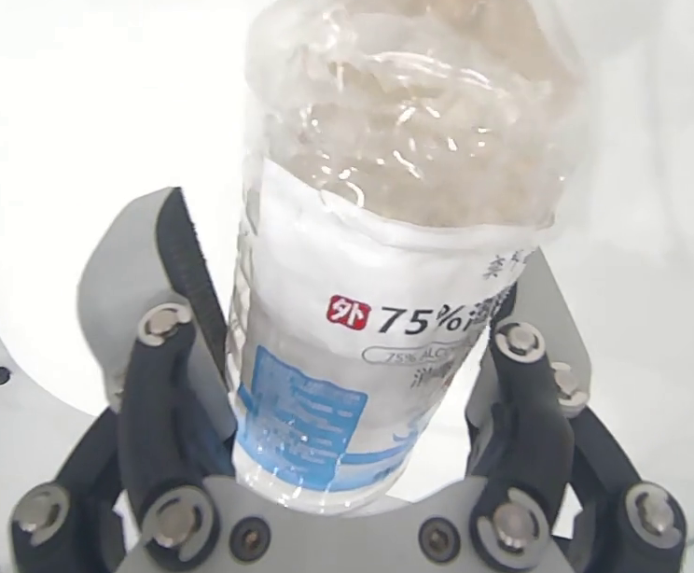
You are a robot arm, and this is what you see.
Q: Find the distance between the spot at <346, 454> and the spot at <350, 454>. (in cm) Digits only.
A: 0.1
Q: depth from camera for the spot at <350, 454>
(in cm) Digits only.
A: 11.7
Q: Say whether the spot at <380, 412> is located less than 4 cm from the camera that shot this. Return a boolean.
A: false
